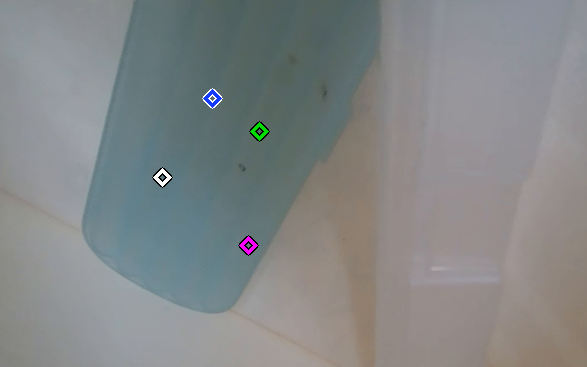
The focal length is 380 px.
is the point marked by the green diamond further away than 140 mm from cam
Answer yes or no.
yes
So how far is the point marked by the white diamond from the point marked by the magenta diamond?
approx. 47 mm
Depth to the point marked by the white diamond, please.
approx. 191 mm
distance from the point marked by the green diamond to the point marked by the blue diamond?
approx. 22 mm
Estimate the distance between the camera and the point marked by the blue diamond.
approx. 172 mm
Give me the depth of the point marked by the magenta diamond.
approx. 191 mm
